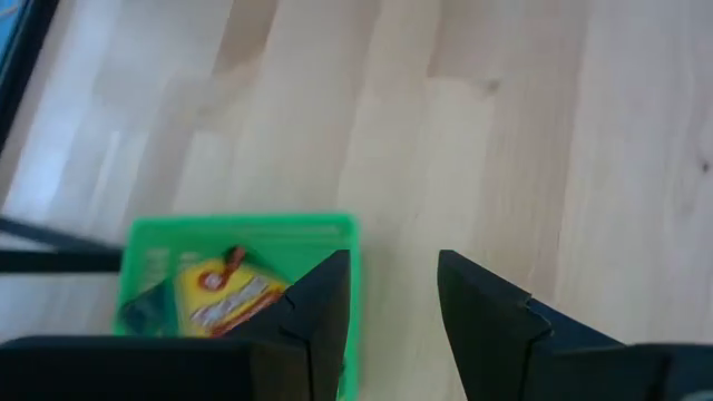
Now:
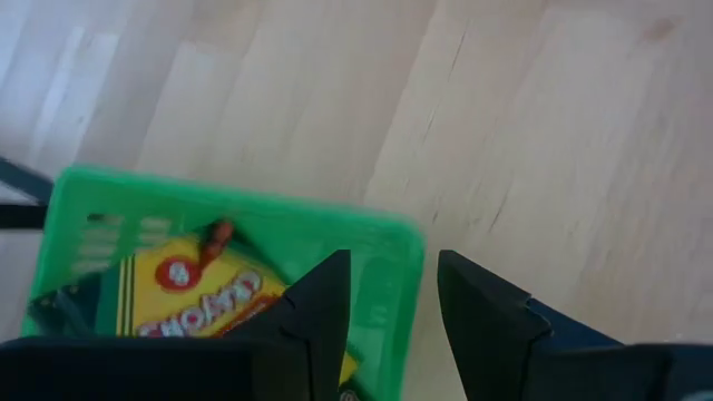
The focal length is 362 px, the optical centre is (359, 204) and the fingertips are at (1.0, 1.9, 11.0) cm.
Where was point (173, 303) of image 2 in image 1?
[211, 298]
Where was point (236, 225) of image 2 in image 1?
[247, 247]
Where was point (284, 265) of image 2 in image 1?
[282, 267]
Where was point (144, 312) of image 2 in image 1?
[193, 306]
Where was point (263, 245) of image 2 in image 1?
[265, 255]
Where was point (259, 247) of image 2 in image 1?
[263, 258]
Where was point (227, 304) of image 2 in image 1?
[246, 297]
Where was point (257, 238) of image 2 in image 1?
[261, 252]
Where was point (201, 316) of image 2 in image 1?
[229, 306]
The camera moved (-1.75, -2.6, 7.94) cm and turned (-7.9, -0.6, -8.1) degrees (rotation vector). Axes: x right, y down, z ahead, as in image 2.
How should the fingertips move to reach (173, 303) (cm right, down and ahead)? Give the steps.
Match in image 1: (211, 298)
Lens distortion: small
Corrected for the turn = (211, 298) rotated by (7.9, 0.6, 8.1) degrees = (211, 225)
Parallax in y = 225 - 303 = -78 px
Pixels from centre = 225 - 204 = 21 px
Depth = (focal length * move down - pixels from centre * move ahead) / parallax = (362 * (-2.6) - 21 * 7.94) / (-78) = (-941.2 - 166.74) / (-78) = -1107.94 / (-78) = 14.2 cm
Right of the camera = (x - centre x) * depth / focal length = (173 - 359) * 14.2 / 362 = -7.3 cm
Down from the camera = (y - centre y) * depth / focal length = (303 - 204) * 14.2 / 362 = 3.9 cm
Offset = (right, down, depth) - fingertips = (-7.3, 3.9, 14.2) - (1.0, 1.9, 11.0) = (-8.3, 2.0, 3.2) cm
If I closed now, would that point be between the fingertips? no
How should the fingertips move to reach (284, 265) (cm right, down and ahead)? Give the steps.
Match in image 1: (282, 267)
Lens distortion: small
Corrected for the turn = (282, 267) rotated by (7.9, 0.6, 8.1) degrees = (282, 206)
Parallax in y = 206 - 265 = -59 px
Pixels from centre = 206 - 204 = 2 px
Depth = (focal length * move down - pixels from centre * move ahead) / parallax = (362 * (-2.6) - 2 * 7.94) / (-59) = (-941.2 - 15.88) / (-59) = -957.08 / (-59) = 16.2 cm
Right of the camera = (x - centre x) * depth / focal length = (284 - 359) * 16.2 / 362 = -3.4 cm
Down from the camera = (y - centre y) * depth / focal length = (265 - 204) * 16.2 / 362 = 2.7 cm
Offset = (right, down, depth) - fingertips = (-3.4, 2.7, 16.2) - (1.0, 1.9, 11.0) = (-4.4, 0.8, 5.2) cm
If I closed now, would that point be between the fingertips? no
